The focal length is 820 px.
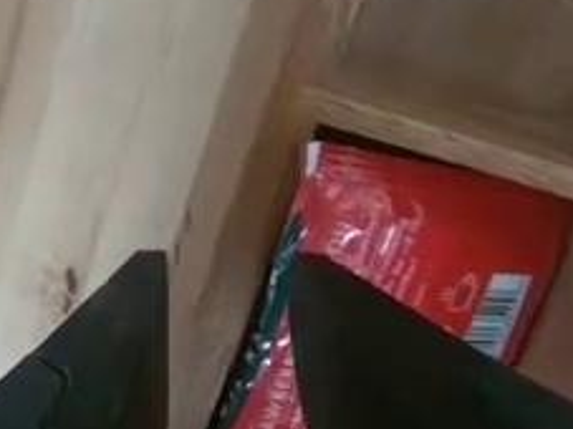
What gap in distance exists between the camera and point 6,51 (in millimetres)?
153

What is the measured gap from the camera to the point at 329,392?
0.303ft

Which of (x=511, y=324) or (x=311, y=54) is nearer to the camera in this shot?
(x=311, y=54)

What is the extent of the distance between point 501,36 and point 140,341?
10.9 centimetres

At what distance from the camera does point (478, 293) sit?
143 millimetres

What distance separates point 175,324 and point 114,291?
0.034 m

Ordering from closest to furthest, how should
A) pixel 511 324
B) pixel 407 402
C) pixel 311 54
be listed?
1. pixel 407 402
2. pixel 311 54
3. pixel 511 324

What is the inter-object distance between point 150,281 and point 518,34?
0.321 ft

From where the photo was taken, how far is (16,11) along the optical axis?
0.151m

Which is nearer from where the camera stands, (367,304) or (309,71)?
(367,304)

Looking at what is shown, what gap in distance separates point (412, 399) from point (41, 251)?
114 mm

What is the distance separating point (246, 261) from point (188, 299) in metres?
0.011

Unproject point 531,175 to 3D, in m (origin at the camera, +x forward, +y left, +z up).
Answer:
(0.124, -0.034, 0.006)

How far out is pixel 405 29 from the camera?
0.158m

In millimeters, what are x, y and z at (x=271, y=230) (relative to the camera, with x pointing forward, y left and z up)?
(121, 3, -2)

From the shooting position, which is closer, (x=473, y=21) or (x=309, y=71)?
(x=309, y=71)

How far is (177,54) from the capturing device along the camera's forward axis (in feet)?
0.520

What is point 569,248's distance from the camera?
14.6 cm

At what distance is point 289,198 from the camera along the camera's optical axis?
4.72 inches

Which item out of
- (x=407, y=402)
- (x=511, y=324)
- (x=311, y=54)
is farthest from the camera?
(x=511, y=324)

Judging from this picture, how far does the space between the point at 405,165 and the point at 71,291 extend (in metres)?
0.082

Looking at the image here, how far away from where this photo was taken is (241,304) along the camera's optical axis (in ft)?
0.402

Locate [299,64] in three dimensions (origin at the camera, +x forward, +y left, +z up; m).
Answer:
(0.115, -0.001, 0.021)
